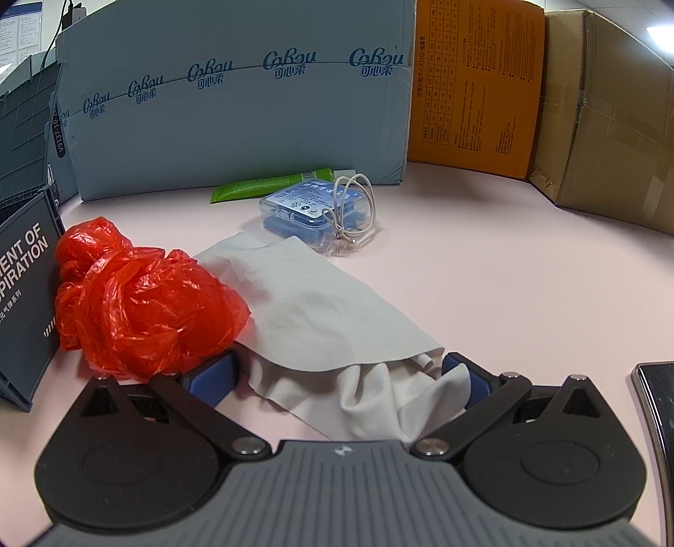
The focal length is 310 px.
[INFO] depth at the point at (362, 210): 0.255 metres
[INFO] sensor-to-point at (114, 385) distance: 0.067 metres
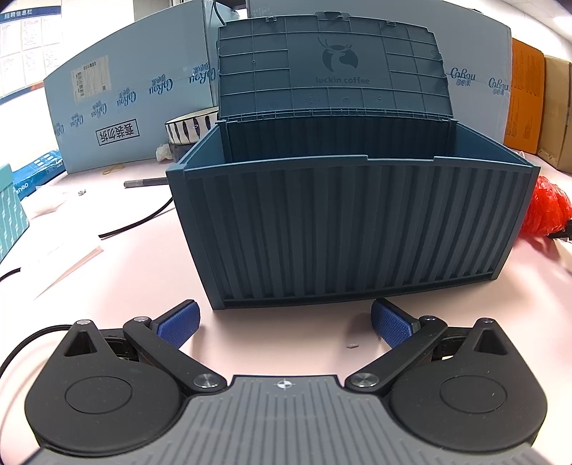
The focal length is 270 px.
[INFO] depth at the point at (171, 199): 0.288 metres
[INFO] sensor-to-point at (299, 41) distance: 0.181 metres
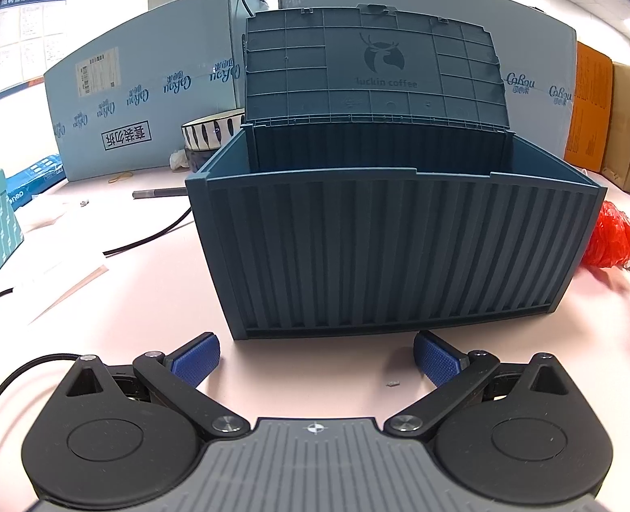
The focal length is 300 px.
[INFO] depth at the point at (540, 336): 0.145 metres
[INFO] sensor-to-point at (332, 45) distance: 0.184 metres
